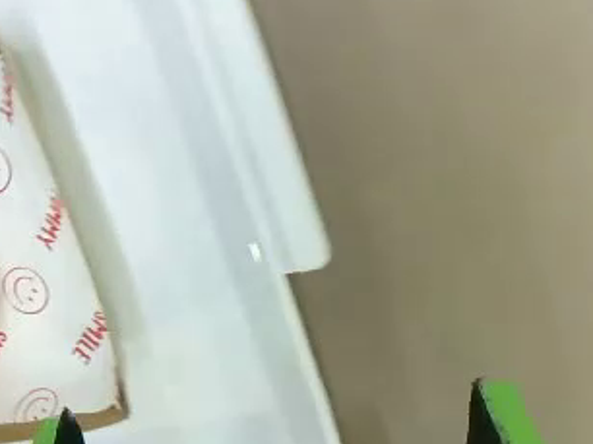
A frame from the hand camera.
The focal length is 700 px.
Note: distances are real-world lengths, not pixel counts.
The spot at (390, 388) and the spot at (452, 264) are 5.2 cm apart.
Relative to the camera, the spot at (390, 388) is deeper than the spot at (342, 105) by 3.4 cm.
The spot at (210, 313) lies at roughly 23.3 cm from the camera.
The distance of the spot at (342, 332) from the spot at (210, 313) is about 4.9 cm.
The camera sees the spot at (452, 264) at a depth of 24.7 cm.
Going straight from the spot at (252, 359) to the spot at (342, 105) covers 9.1 cm.
